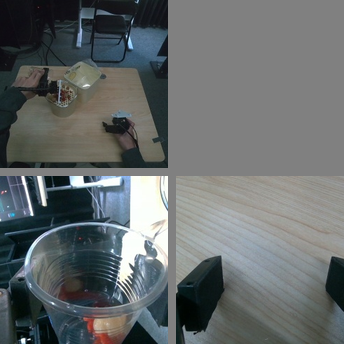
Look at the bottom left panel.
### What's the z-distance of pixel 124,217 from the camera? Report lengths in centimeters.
149 cm

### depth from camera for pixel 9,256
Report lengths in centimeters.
137 cm

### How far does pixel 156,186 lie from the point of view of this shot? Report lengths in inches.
12 in

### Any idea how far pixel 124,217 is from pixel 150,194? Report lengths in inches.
48 in

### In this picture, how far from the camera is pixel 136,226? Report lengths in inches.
16 in

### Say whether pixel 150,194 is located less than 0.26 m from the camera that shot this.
nope

